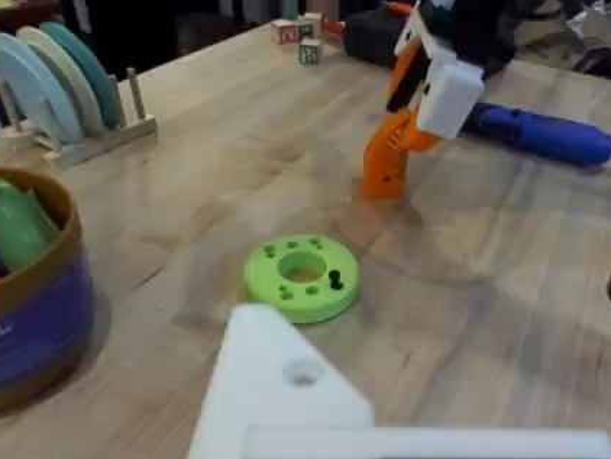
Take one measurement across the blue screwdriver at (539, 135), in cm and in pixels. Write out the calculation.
Physical size ≈ 4.5 cm
Edge pixels: (535, 153), (545, 115)
Apparent size = √((545 - 535)² + (153 - 115)²) = 39 px
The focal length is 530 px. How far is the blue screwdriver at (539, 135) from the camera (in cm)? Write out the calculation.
Depth = focal length · physical size / apparent size = 530 · 4.5 / 39 = 61.2 cm
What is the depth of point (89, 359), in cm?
34.9
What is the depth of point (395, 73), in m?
0.502
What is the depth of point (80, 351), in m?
0.336
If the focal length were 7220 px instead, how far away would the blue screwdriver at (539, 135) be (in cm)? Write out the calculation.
Depth = focal length · physical size / apparent size = 7220 · 4.5 / 39 = 833.1 cm
